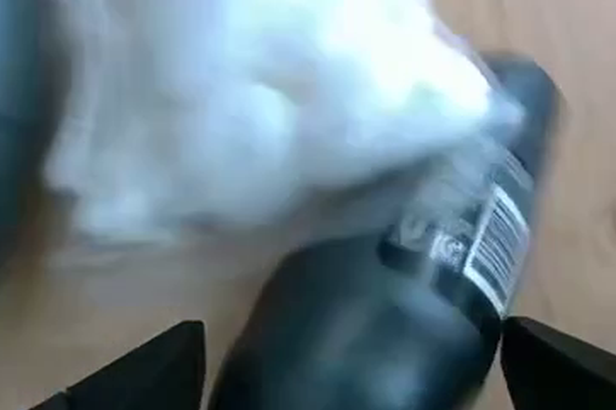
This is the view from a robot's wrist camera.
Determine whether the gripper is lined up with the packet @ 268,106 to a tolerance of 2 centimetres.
no

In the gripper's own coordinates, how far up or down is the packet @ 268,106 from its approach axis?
4.5 centimetres up

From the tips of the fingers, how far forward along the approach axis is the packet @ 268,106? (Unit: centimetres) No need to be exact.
1 centimetre

